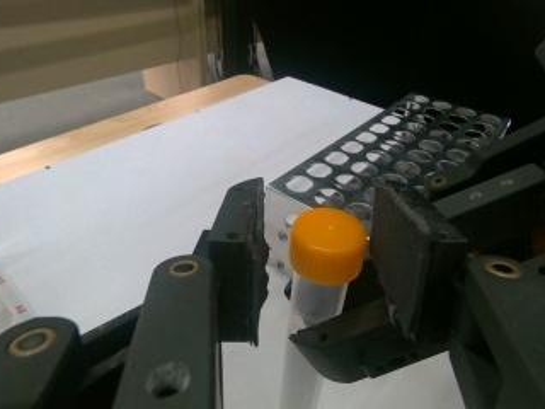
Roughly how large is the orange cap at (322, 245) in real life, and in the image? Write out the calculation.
Actual size ~ 2.0 cm
Endpoints: (289, 240), (365, 252)
Size in the image = sqrt((365 - 289)**2 + (252 - 240)**2) = 77 px
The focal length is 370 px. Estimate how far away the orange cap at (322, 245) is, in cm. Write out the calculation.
Distance from the camera = focal length * actual size / size in the image = 370 * 2.0 / 77 = 9.6 cm
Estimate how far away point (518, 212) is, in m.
0.121
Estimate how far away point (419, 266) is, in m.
0.071
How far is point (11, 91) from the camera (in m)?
1.287
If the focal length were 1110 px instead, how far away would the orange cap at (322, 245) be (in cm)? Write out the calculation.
Distance from the camera = focal length * actual size / size in the image = 1110 * 2.0 / 77 = 28.8 cm
